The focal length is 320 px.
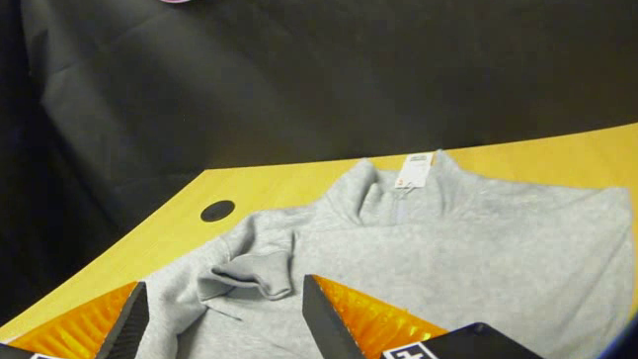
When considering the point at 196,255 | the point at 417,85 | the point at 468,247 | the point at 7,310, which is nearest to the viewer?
the point at 468,247

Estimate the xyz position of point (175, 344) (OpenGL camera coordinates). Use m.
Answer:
(-0.110, -0.169, -0.223)

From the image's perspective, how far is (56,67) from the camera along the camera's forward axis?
21.17 inches

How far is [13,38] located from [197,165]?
0.67 m

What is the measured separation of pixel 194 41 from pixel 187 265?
0.38m

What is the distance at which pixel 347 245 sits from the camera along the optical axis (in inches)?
12.71

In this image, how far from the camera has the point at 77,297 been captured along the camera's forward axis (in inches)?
12.69

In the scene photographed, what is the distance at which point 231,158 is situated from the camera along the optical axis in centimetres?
59.0

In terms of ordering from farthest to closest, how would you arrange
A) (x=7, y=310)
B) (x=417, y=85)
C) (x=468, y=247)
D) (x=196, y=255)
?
(x=7, y=310)
(x=417, y=85)
(x=196, y=255)
(x=468, y=247)

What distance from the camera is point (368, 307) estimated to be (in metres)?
0.12

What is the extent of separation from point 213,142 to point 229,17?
0.898ft

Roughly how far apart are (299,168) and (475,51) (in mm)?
352

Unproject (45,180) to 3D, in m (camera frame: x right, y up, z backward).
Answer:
(-0.704, -0.024, -0.609)

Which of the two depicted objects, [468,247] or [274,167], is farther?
[274,167]

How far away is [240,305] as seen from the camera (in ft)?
0.90

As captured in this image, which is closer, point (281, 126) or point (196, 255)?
point (196, 255)

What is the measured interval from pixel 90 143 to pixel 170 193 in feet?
0.89

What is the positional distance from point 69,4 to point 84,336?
0.74 meters

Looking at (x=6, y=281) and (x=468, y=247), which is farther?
(x=6, y=281)

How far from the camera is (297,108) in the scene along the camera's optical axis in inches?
18.83

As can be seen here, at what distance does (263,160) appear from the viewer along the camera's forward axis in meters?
0.57

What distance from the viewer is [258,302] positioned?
28.0 centimetres

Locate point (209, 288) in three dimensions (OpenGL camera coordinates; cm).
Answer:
(-9.8, -12.3, -28.1)
